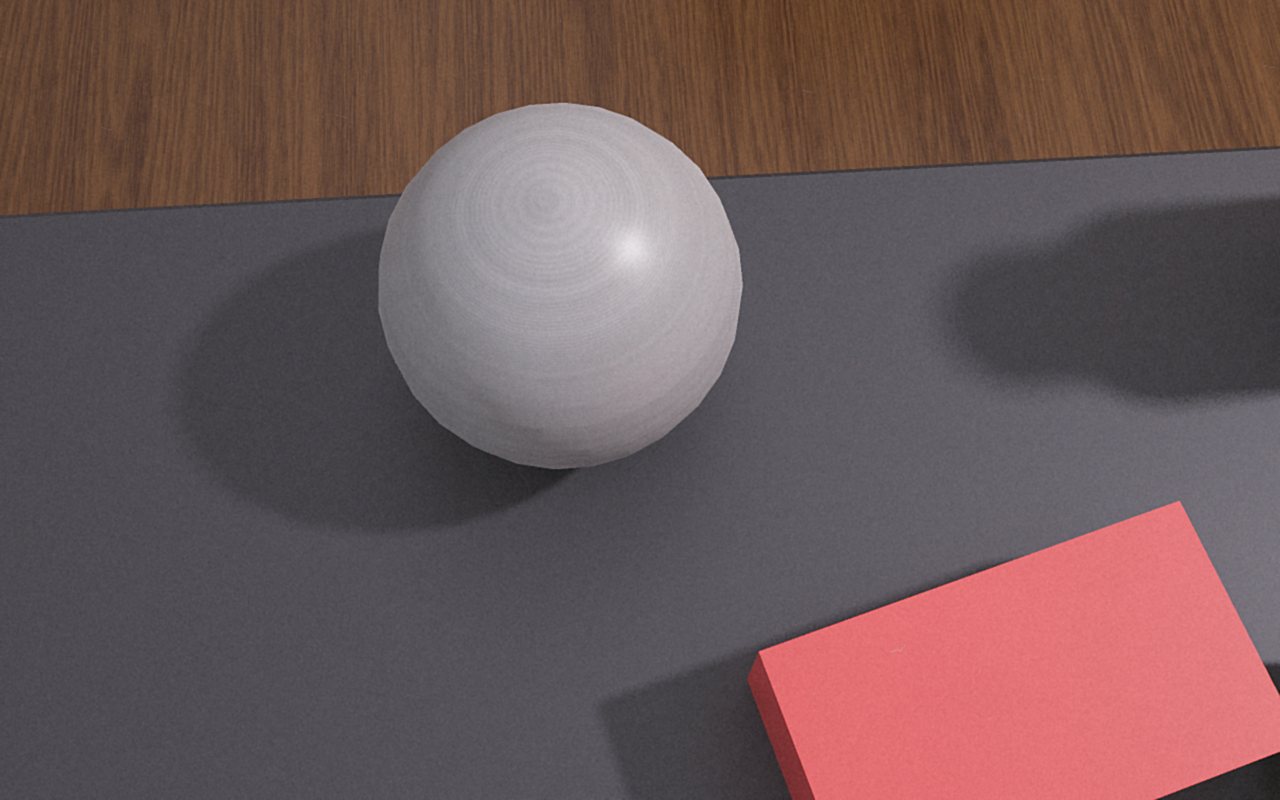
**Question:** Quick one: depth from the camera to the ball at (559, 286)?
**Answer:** Looks like 21.6 cm.

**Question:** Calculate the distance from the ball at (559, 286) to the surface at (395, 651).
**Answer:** ~8.7 cm

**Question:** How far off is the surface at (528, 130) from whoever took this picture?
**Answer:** It's about 22.7 cm away.

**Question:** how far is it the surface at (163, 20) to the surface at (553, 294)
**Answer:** The distance is about 124.7 cm.

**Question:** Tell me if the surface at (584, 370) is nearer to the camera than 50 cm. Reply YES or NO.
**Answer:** YES.

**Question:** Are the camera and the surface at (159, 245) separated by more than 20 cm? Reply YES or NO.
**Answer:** YES.

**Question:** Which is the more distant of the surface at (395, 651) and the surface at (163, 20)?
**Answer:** The surface at (163, 20), I'd say.

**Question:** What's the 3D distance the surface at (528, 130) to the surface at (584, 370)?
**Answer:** It comes to 4.2 cm.

